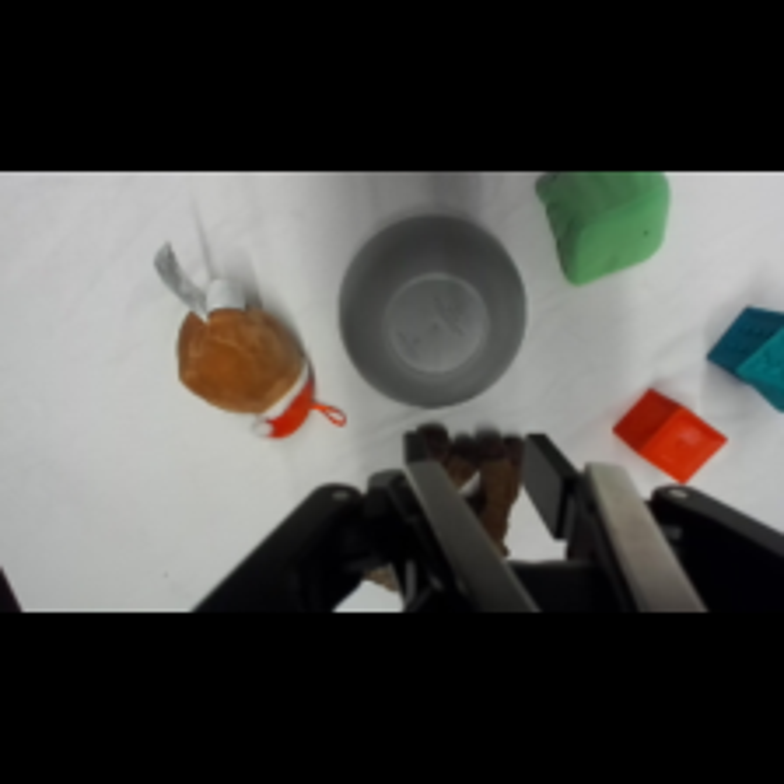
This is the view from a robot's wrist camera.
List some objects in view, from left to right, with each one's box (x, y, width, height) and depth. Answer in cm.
- gray bowl: [340, 217, 185, 193], 33.9 cm
- brown stuffed toy: [368, 427, 157, 165], 41.3 cm
- green block: [536, 172, 136, 112], 33.9 cm
- red block: [616, 392, 112, 91], 38.1 cm

